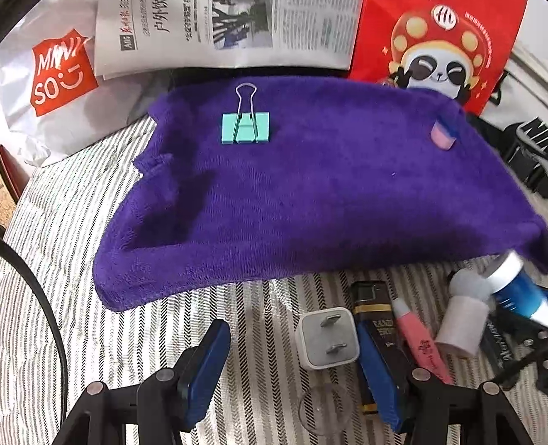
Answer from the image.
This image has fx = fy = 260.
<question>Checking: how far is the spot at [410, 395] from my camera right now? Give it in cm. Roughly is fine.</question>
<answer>6 centimeters</answer>
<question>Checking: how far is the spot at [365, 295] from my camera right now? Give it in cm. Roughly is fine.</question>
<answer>13 centimeters</answer>
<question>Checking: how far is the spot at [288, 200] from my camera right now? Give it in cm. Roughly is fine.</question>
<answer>18 centimeters</answer>
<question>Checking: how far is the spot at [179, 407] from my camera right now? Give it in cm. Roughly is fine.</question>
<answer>6 centimeters</answer>
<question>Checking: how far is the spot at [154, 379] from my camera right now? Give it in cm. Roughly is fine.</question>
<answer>7 centimeters</answer>
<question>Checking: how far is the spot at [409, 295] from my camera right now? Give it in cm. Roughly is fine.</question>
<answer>14 centimeters</answer>
